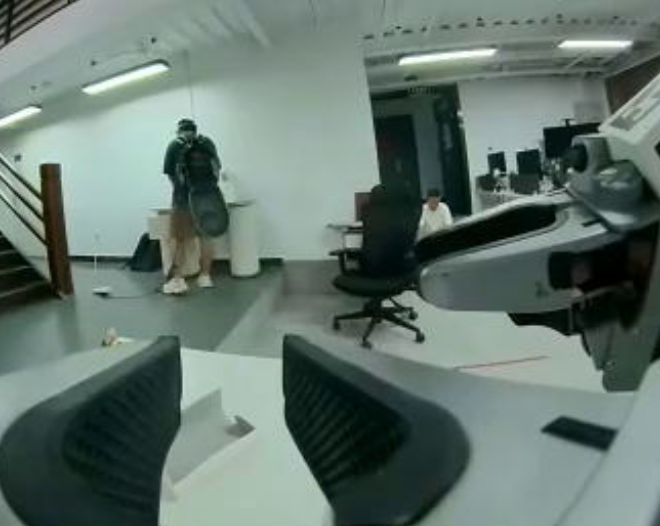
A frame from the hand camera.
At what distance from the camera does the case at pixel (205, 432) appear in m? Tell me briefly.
The camera is 0.47 m from the case at pixel (205, 432).

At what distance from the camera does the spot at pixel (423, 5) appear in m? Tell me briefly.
The camera is 2.56 m from the spot at pixel (423, 5).

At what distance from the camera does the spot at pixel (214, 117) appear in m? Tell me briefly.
The camera is 2.89 m from the spot at pixel (214, 117).

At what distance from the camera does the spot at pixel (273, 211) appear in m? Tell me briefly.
The camera is 3.15 m from the spot at pixel (273, 211).

